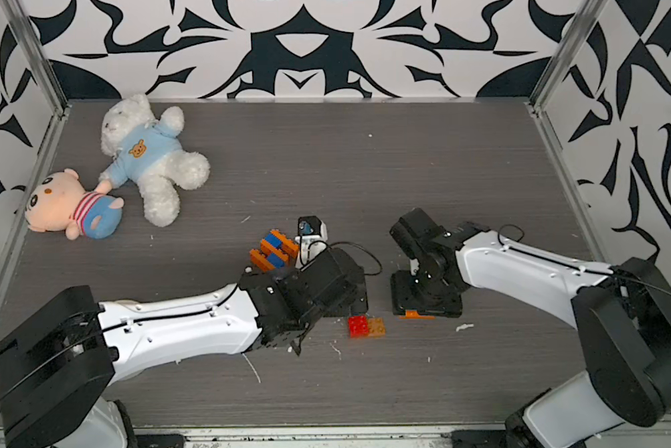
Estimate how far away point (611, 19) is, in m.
1.028
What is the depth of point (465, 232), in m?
0.681
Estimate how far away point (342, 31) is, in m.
1.146
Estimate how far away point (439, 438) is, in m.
0.782
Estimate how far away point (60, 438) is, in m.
0.468
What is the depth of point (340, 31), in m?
1.153
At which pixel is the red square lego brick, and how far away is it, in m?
(358, 325), 0.857 m
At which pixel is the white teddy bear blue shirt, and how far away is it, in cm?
(144, 148), 102.4 cm
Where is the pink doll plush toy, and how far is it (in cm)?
(60, 202), 94.7 cm
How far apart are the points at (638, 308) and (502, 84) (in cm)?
83.0
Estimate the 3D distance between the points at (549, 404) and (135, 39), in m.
1.003
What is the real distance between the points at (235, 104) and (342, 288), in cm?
72.6
